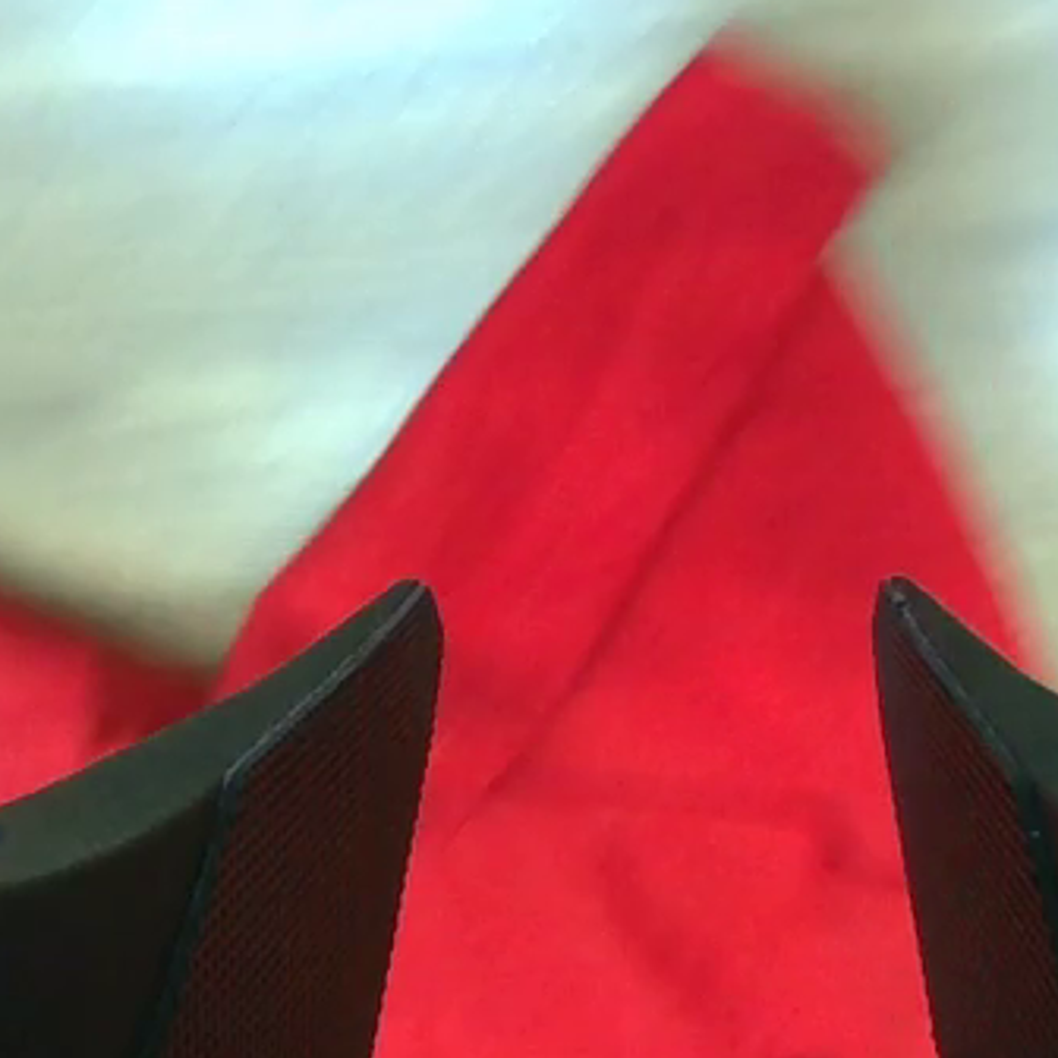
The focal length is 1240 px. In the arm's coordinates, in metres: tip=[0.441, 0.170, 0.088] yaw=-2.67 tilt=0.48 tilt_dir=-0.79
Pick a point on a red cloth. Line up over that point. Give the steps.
Red cloth: at (659, 486)
Where the gripper would land: (726, 402)
Gap right in the picture ≈ -0.012 m
Gap up in the picture ≈ -0.016 m
Picture right, in the arm's axes = (cos(yaw), sin(yaw)) = (cos(-2.67), sin(-2.67)) = (-0.891, -0.454)
Picture up, in the arm's axes = (-sin(yaw), cos(yaw)) = (0.454, -0.891)
Move = gap right · picture right + gap up · picture up = -0.012 · (-0.891, -0.454) + (-0.016) · (0.454, -0.891) = (0.003, 0.020) m
Target = tip + move = (0.441, 0.170) + (0.003, 0.020) = (0.444, 0.190) m
Length of the move = √(0.003² + 0.020²) = 0.02022 m
Lined up already (within 0.02 m)? 0.02022 ≥ 0.02, so no
